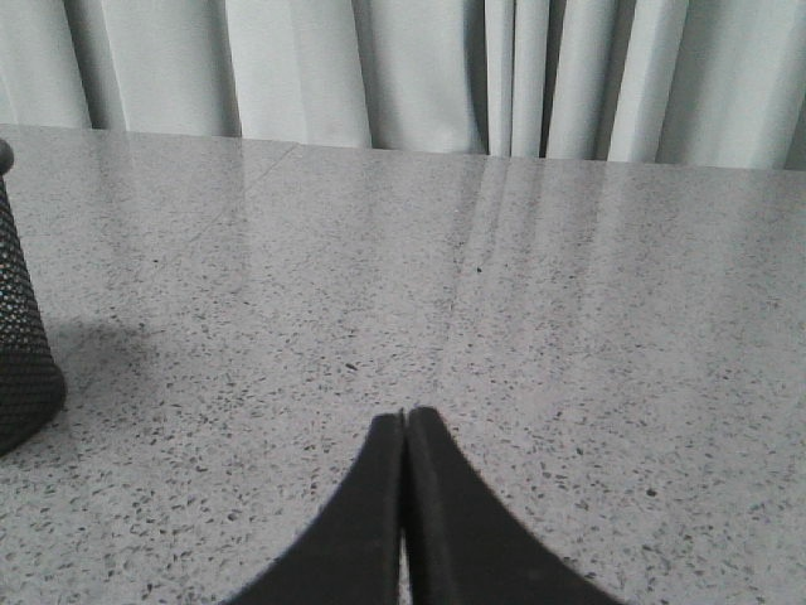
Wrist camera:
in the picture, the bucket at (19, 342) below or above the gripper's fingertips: above
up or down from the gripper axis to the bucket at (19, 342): down
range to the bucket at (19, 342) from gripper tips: 172 mm
